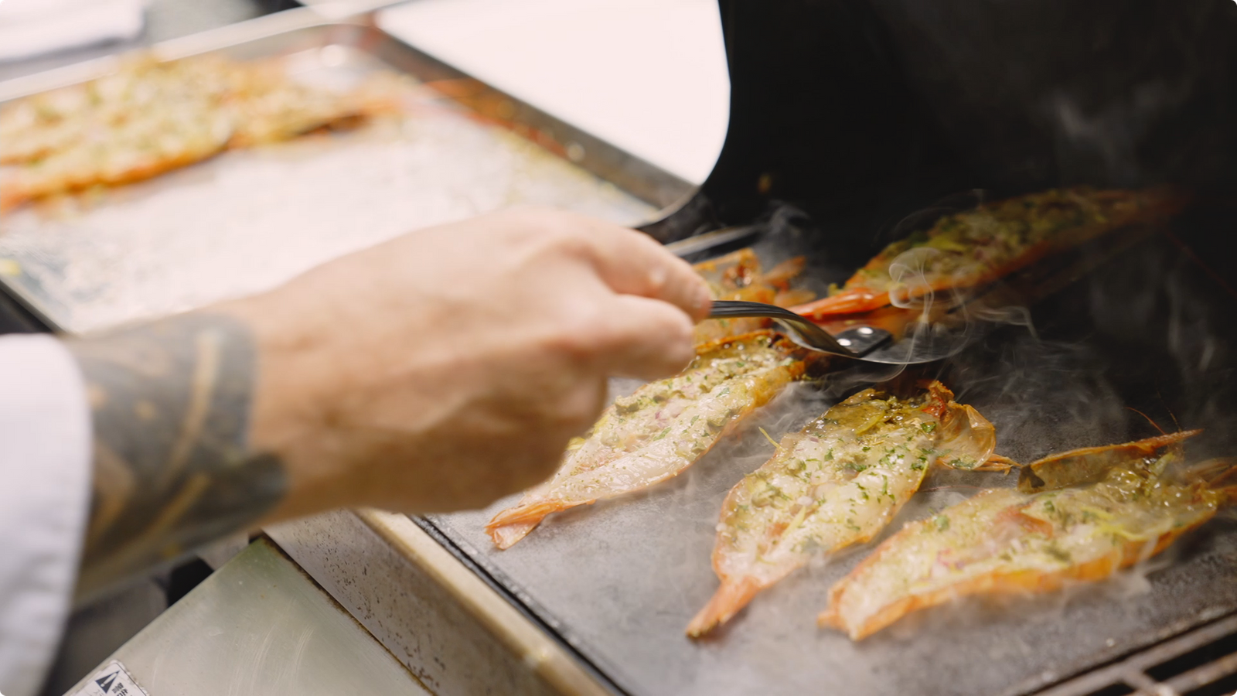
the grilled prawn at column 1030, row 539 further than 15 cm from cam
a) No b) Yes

b)

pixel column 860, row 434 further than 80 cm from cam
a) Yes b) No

b)

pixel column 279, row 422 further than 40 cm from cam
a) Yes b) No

b)

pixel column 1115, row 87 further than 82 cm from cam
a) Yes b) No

b)

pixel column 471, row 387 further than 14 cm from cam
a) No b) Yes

b)

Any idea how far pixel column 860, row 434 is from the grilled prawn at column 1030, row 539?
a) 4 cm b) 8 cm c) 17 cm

b)

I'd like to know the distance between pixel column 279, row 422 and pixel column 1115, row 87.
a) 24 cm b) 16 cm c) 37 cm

c)

